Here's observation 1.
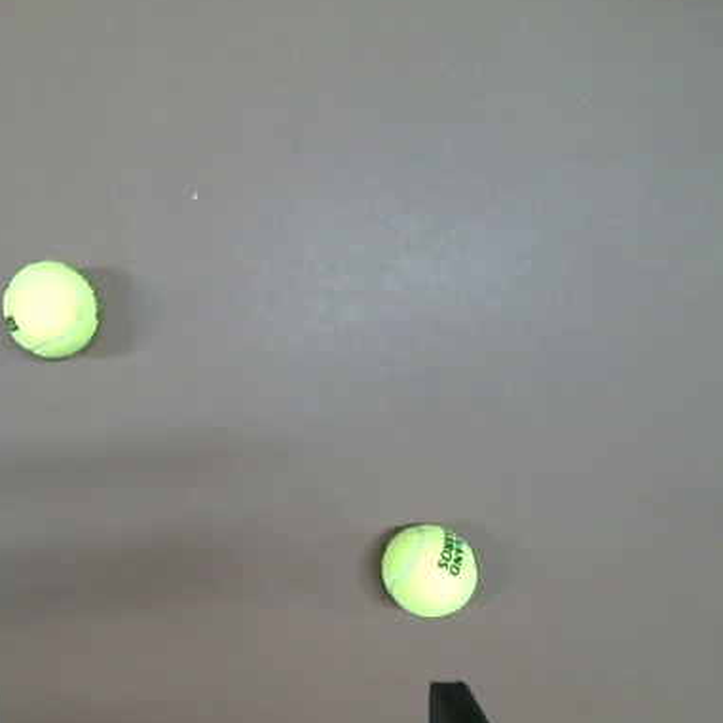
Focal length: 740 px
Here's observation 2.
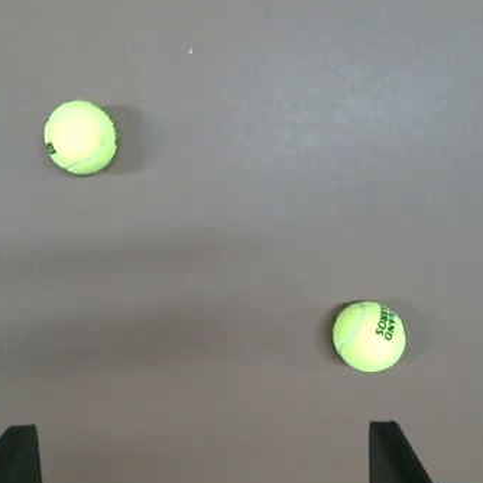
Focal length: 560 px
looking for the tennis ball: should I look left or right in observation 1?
left

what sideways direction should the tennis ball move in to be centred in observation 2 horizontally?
right

